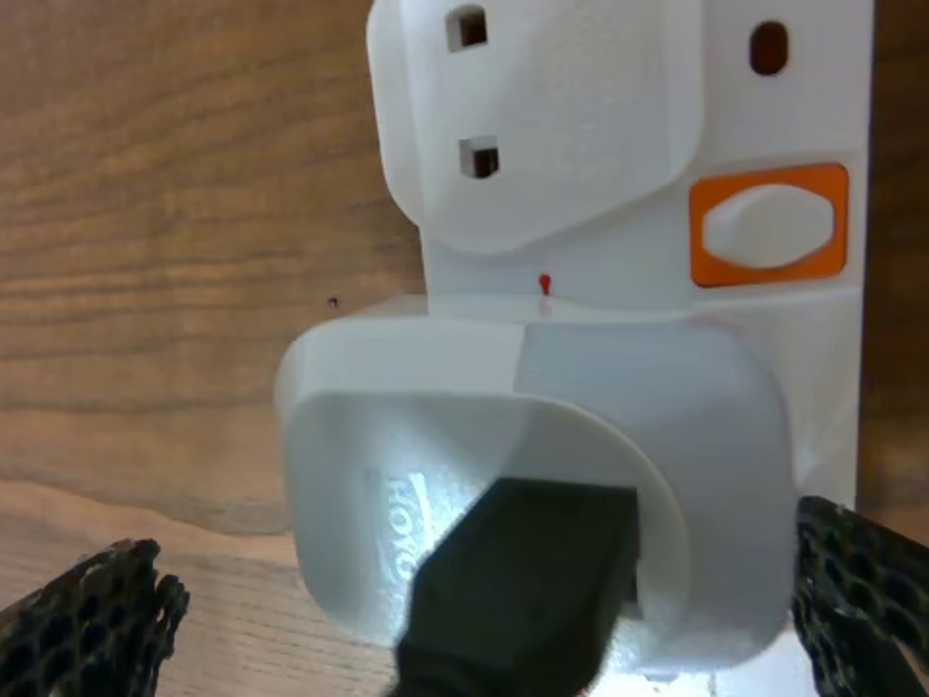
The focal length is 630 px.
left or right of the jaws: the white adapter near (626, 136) right
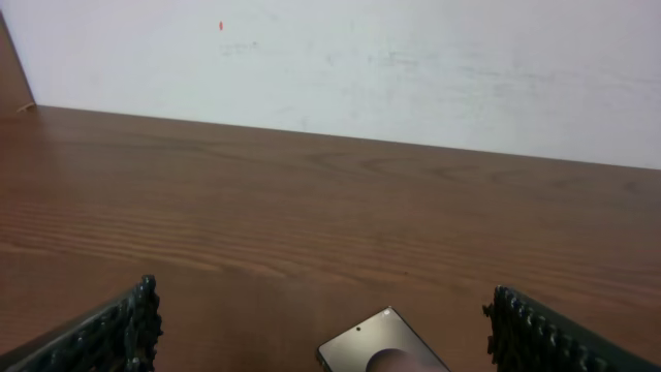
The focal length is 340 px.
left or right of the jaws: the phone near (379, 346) right
